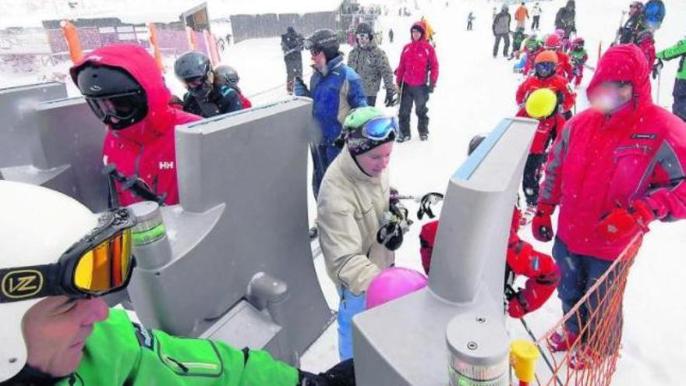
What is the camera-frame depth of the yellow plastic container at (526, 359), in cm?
80.4
